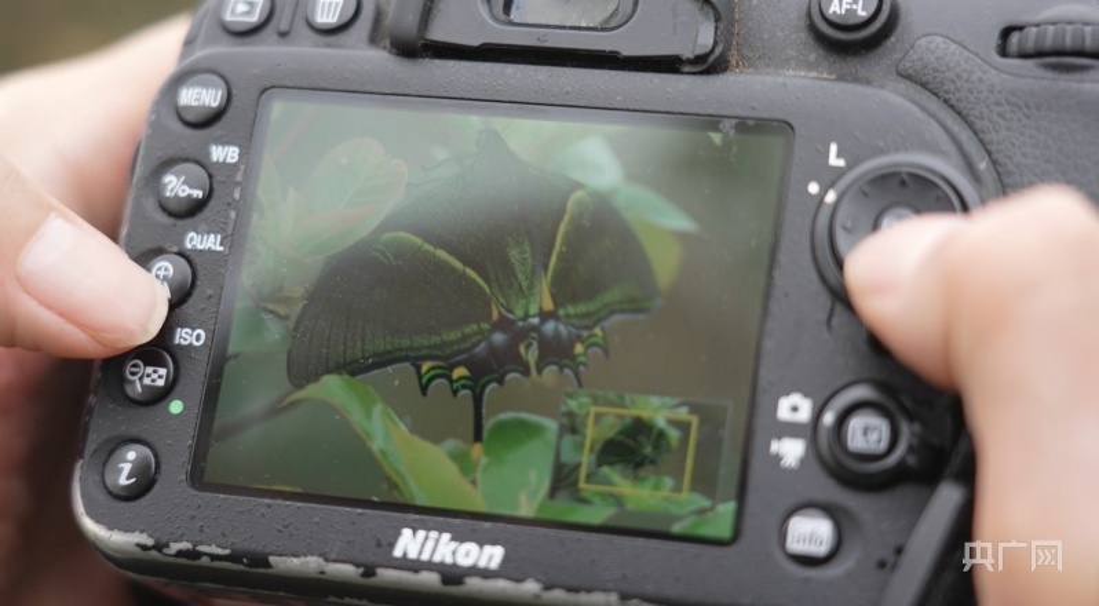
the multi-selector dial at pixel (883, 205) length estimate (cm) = 2
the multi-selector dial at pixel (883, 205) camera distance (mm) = 223
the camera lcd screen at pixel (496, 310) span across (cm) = 7
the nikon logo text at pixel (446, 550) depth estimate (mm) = 226
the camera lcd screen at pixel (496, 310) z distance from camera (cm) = 23
